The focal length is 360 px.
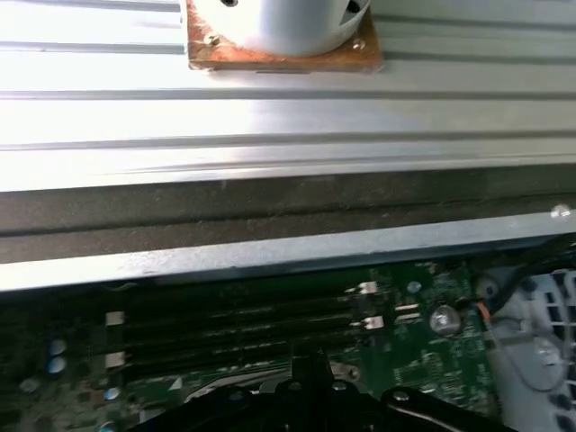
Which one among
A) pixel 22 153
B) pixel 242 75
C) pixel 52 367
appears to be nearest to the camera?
pixel 52 367

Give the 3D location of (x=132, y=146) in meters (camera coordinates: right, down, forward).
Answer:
(-0.105, -0.050, 0.240)

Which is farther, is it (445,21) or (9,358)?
(445,21)

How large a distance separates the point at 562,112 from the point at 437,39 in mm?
131

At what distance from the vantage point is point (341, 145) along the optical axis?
0.888 feet

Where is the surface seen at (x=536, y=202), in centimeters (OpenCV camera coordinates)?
(6.3, -0.4, 9.0)

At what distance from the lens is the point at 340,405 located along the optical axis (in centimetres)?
10.2

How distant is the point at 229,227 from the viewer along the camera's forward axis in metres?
0.073

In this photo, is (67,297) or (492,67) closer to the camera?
(67,297)

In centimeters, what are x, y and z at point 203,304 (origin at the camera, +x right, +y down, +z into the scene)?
(-5.0, 5.0, 21.0)

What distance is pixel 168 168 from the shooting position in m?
0.241

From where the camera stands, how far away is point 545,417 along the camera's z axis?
24.7 centimetres

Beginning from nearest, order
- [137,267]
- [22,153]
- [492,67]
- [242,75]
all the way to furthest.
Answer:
[137,267]
[22,153]
[242,75]
[492,67]

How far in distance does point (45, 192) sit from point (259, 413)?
3.15 inches

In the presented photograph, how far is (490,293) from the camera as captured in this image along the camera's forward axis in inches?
10.31

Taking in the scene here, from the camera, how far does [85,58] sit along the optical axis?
0.818 feet

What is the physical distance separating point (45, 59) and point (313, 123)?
0.193m

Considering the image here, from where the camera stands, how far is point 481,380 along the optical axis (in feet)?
0.757

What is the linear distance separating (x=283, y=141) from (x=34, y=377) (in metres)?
0.207

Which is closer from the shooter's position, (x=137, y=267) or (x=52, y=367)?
(x=137, y=267)

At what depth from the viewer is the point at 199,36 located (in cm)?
26.5

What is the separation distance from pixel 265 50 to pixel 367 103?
0.090 m
